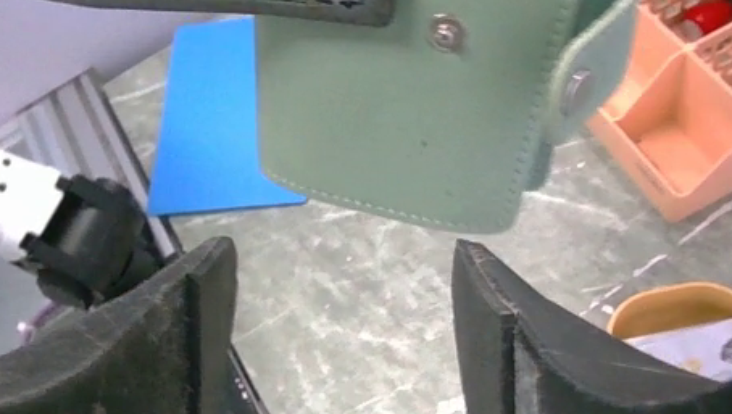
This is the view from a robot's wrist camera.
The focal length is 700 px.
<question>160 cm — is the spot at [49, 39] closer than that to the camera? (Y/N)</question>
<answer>Y.</answer>
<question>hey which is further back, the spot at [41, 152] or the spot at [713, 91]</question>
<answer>spot at [41, 152]</answer>
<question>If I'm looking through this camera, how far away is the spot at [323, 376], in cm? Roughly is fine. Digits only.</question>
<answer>55</answer>
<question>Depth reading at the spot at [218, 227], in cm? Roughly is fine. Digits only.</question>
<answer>64</answer>
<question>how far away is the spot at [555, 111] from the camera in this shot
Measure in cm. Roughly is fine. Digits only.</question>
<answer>15</answer>
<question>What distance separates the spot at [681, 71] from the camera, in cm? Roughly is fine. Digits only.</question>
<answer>53</answer>
